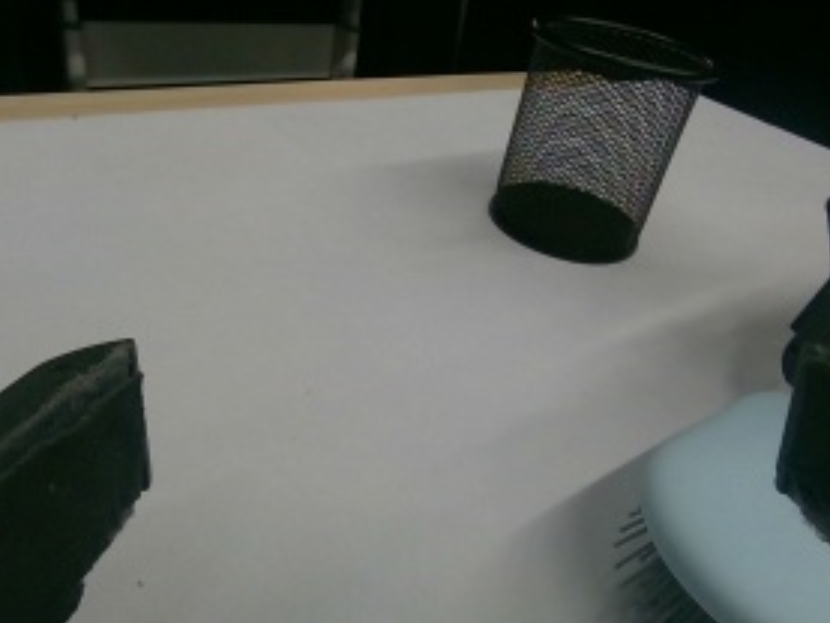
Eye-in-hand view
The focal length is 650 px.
Q1. Is it left or right that the brush at pixel x=750, y=606 needs to move in order to be horizontally centred in the image?
A1. left

Q2. With respect to the picture, does the cup at pixel x=612, y=82 head down or up to reach the brush at pixel x=750, y=606?
A2. down

Q3. In terms of width, is the cup at pixel x=612, y=82 smaller than 11 cm?
A3. yes

Q4. The cup at pixel x=612, y=82 stays put; to reach it, must the brush at pixel x=750, y=606 move farther from the camera or closer to it?
A4. farther

